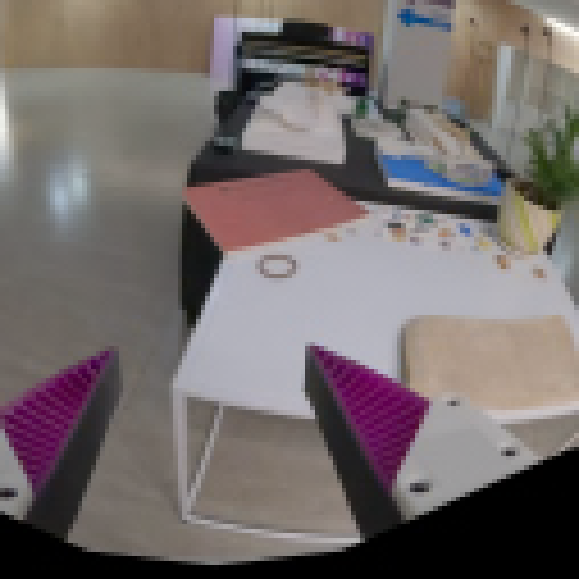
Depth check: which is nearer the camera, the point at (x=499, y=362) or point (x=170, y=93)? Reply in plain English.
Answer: Pretty sure it's the point at (x=499, y=362).
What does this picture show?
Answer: A gripper with purple ridged fingers faces a white table holding a beige folded cloth-like item, a ring, a reddish sheet, small colourful pieces and a potted plant, with a dark-covered table behind it.
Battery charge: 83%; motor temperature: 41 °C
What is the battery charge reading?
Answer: The battery charge is 83%.
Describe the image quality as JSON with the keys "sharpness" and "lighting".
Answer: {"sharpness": "blurry", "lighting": "bright"}
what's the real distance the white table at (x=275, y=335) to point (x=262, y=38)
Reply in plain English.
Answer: ~3.88 m
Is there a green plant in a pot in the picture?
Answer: Yes, there is.
